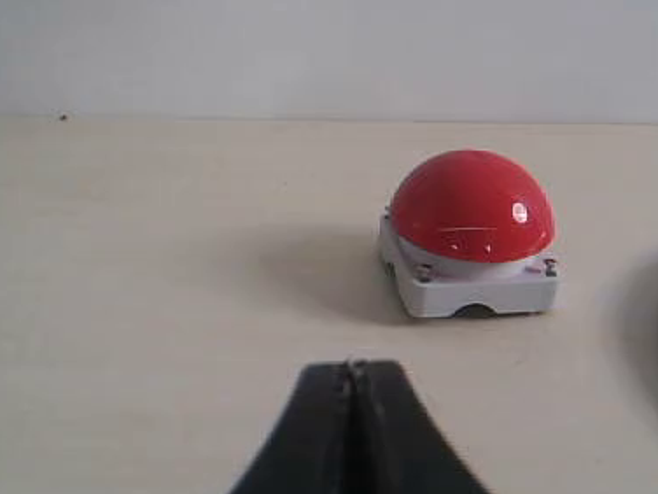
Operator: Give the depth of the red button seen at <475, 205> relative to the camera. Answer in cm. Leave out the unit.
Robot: 45.4
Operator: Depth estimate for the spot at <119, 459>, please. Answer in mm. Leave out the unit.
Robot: 385
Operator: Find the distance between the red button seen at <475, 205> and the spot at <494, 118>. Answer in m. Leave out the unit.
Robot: 0.270
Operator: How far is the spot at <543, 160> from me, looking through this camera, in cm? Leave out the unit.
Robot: 64.2
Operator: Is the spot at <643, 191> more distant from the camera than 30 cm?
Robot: yes
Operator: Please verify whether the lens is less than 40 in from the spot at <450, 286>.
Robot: yes
